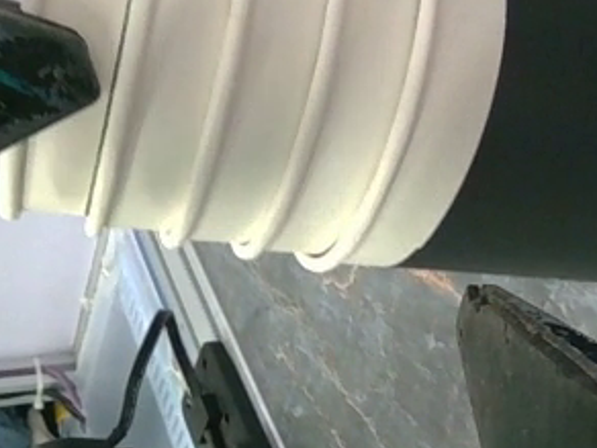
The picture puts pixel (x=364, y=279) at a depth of 0.399 m.
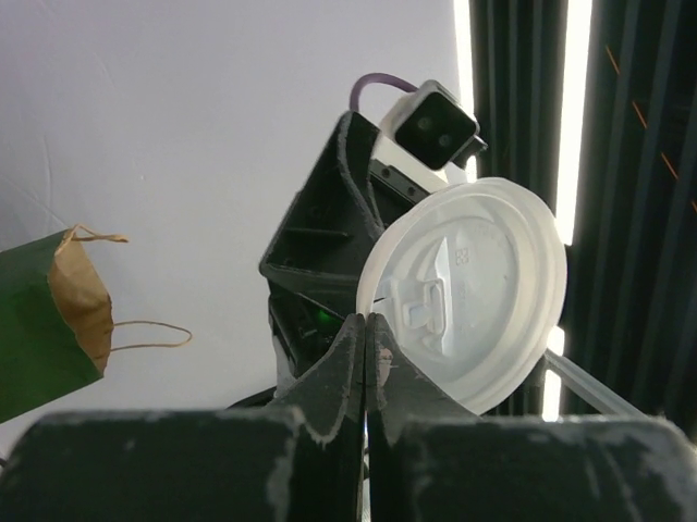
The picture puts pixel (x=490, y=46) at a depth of 2.027 m.
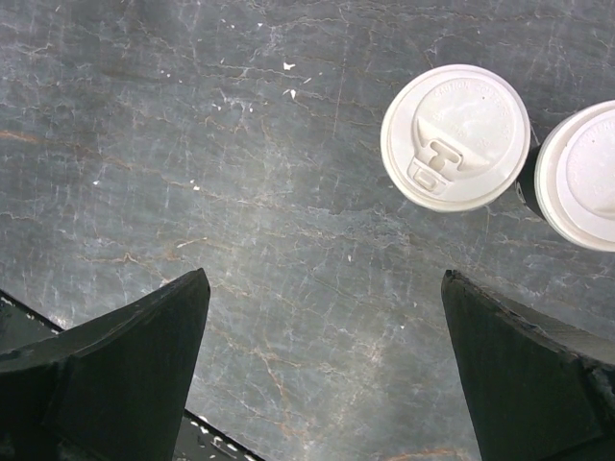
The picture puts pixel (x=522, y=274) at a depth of 0.351 m.
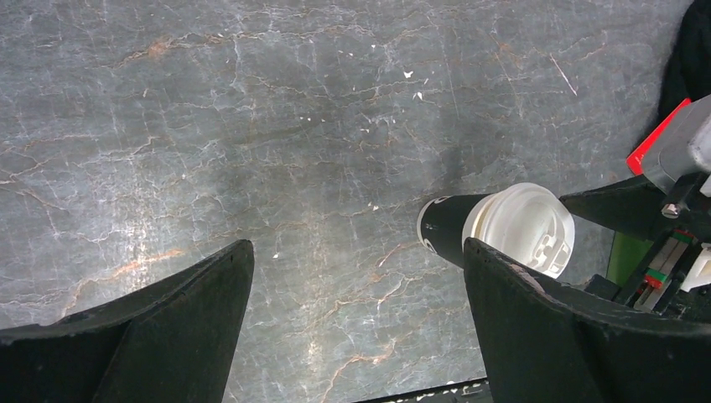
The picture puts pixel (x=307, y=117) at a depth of 0.343 m.
